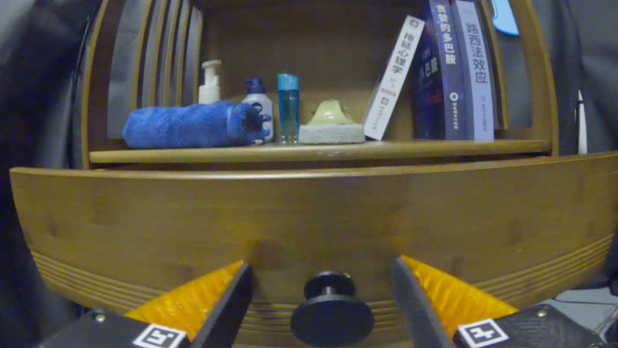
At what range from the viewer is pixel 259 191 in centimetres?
14.6

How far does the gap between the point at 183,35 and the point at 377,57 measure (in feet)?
1.37

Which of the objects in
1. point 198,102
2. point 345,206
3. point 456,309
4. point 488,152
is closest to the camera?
point 456,309

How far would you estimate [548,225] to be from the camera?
14.7 centimetres

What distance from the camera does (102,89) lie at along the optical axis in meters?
0.27

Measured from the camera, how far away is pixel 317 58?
57.5 cm

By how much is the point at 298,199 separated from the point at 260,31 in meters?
0.58

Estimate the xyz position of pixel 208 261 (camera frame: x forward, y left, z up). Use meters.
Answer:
(0.154, 0.059, -0.059)

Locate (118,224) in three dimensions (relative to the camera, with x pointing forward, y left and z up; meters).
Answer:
(0.152, 0.122, -0.039)

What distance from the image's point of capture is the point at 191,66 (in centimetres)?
53.4

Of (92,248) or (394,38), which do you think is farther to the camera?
(394,38)

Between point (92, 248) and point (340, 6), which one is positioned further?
point (340, 6)

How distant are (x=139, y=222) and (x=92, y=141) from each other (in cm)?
20.1

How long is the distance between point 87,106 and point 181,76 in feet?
0.88

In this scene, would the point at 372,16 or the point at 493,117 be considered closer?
the point at 493,117

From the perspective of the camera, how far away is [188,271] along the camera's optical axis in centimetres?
15.5

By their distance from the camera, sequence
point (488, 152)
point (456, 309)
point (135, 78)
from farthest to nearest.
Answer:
1. point (135, 78)
2. point (488, 152)
3. point (456, 309)

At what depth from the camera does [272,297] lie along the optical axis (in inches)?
6.15

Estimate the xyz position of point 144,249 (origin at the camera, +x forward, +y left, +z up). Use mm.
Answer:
(154, 104, -56)

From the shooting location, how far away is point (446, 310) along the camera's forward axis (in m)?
0.09

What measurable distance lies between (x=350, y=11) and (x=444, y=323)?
2.240 feet

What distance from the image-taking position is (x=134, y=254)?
155 millimetres

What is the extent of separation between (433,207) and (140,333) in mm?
152
